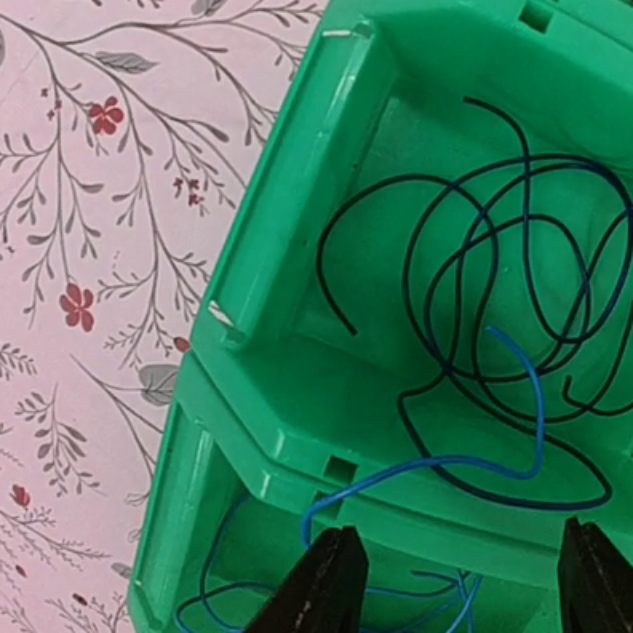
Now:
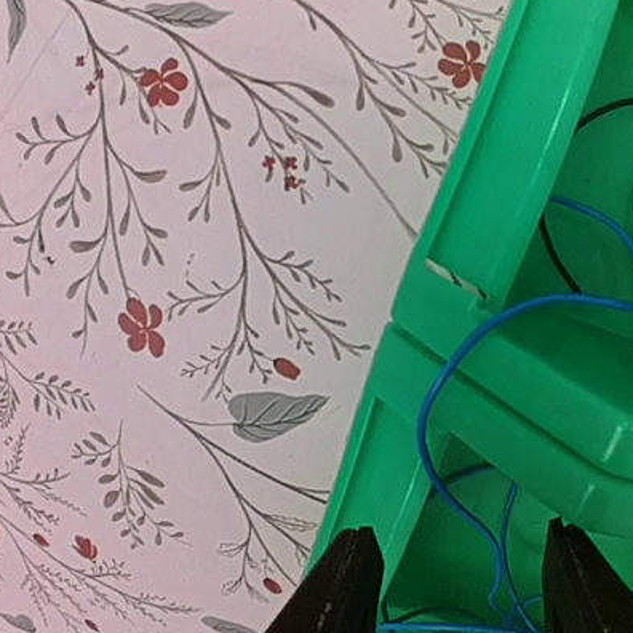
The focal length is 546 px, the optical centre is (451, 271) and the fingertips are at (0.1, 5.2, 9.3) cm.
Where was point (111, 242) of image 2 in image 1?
[58, 238]
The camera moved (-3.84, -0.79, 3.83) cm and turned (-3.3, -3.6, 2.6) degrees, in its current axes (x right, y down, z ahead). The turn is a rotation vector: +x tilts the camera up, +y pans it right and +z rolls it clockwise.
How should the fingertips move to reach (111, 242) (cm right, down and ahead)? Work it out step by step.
Same point in image 1: (58, 238)
Lens distortion: large, but it mostly cancels out here
With the camera's turn undone = (58, 238) rotated by (3.3, 3.6, -2.6) degrees = (105, 225)
Shift in y = 225 − 242 = -17 px
Pixels from centre = 225 − 271 = -46 px
Depth = (focal length × move down − pixels from centre × move ahead) / shift = (546 × (-0.79) − (-46) × 3.83) / (-17) = (-431.34 − (-176.18)) / (-17) = -255.16 / (-17) = 15.0 cm
Right of the camera ≈ -10.8 cm
Down from the camera ≈ -0.9 cm
Offset = (right, down, depth) − fingertips = (-10.8, -0.9, 15.0) − (0.1, 5.2, 9.3) = (-10.9, -6.1, 5.7) cm
Between the fingers? no
